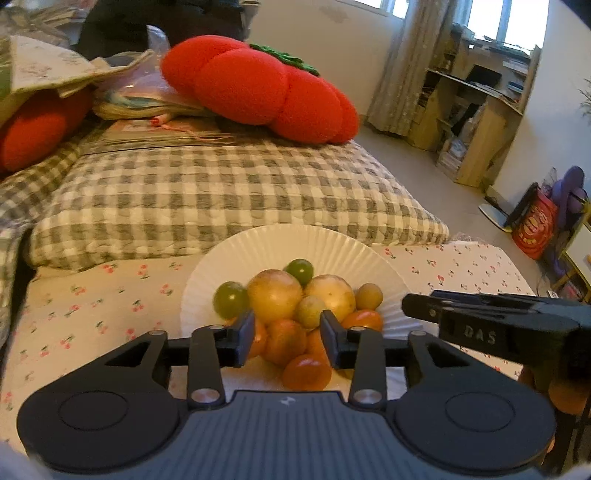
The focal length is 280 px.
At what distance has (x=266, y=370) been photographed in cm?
20.4

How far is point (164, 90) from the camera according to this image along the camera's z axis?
0.396m

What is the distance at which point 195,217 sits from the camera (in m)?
0.286

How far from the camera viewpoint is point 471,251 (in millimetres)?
412

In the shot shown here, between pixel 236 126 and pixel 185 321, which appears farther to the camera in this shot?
pixel 236 126

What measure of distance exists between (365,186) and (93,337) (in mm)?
376

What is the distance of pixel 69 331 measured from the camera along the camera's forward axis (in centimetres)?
20.1

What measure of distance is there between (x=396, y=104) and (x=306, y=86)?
201.9cm

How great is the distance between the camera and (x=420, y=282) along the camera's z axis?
335 mm

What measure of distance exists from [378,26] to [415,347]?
8.273 feet

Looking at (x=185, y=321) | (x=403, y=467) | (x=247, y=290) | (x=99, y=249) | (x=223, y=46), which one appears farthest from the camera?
(x=223, y=46)

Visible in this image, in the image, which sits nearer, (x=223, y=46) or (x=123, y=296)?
(x=123, y=296)

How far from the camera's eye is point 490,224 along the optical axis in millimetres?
1314

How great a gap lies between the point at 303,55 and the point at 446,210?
1583mm

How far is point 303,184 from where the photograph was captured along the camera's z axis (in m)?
0.336

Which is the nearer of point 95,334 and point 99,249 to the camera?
point 95,334

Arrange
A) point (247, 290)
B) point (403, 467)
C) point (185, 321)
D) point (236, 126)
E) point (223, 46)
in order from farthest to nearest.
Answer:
1. point (236, 126)
2. point (223, 46)
3. point (247, 290)
4. point (185, 321)
5. point (403, 467)

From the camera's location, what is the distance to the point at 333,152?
0.421 meters

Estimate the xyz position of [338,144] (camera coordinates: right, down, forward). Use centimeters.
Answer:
(9.4, -19.5, 46.3)

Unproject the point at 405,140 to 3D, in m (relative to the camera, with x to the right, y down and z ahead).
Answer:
(1.055, -0.995, 2.127)

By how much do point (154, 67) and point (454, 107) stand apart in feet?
7.684

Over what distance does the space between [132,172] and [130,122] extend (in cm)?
18.3

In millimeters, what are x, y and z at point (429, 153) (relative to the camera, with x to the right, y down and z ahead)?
(1240, -868, 2046)
